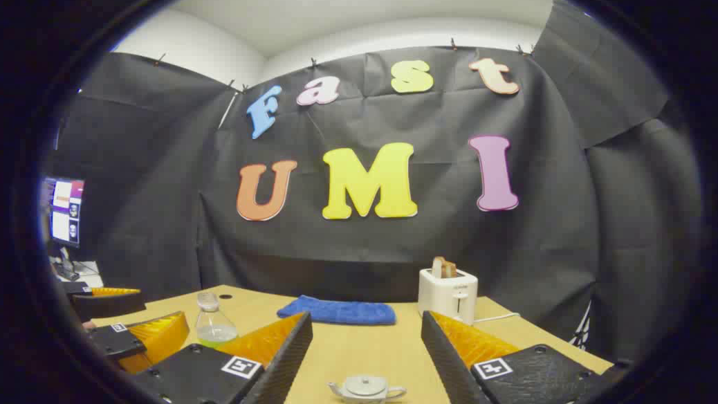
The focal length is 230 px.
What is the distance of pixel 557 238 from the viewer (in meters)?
0.578

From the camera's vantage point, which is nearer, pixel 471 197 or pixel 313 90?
pixel 471 197

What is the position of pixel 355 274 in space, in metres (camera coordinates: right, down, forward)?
(-0.012, 0.306, 0.819)

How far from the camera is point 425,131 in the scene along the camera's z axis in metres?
0.852

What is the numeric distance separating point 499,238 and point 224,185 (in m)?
1.350

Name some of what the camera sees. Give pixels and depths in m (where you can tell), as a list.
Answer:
- small grey teapot (365, 392): 0.190 m
- bottle (213, 322)

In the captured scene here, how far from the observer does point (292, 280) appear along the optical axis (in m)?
0.888

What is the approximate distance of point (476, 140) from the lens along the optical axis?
74.4 centimetres

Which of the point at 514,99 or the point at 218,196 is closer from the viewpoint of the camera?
the point at 514,99

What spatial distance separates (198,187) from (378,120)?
109.1 cm

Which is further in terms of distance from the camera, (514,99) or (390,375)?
(514,99)

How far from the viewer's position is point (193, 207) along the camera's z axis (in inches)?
42.75

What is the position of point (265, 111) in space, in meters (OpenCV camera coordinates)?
(-0.551, -0.639, 1.194)

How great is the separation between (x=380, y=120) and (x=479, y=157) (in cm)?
44.9

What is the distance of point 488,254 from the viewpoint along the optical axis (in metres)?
0.696

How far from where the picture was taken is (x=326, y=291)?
2.771ft

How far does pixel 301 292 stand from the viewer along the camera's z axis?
34.39 inches

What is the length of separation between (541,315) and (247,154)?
5.357 feet
